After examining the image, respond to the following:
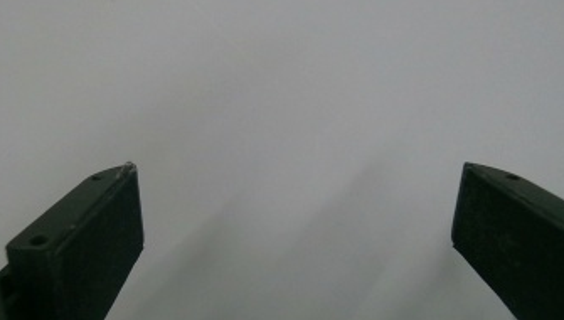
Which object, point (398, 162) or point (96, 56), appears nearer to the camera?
point (398, 162)

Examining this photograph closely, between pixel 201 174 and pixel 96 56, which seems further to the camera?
pixel 96 56

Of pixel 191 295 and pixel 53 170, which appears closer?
pixel 191 295

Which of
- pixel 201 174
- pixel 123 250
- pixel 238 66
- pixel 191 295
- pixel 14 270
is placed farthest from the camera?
pixel 238 66

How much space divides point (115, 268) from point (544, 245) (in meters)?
0.088

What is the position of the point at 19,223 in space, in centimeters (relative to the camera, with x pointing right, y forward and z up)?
(-9.8, 12.9, -2.4)

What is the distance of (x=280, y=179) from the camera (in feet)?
0.445

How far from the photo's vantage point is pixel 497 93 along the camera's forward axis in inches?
5.96

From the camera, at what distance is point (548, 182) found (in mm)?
133

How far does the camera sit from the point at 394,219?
0.128 metres

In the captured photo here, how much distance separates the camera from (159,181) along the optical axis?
0.136 metres

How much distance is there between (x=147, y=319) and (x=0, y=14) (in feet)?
0.590

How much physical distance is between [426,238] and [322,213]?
3.5 centimetres

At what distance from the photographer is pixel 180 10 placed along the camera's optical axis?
0.179 metres

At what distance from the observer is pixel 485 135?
143mm

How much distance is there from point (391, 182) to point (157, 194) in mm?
86

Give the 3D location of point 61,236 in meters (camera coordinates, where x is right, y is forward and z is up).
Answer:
(-0.038, 0.060, -0.013)

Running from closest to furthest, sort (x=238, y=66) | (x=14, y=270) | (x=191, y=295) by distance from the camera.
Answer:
(x=14, y=270) → (x=191, y=295) → (x=238, y=66)

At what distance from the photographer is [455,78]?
6.12 inches

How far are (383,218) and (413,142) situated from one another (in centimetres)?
3.3

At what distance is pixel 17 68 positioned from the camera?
0.541 ft

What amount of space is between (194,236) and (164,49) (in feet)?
0.302

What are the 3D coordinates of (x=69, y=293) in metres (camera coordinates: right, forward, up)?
(-0.037, 0.061, -0.023)
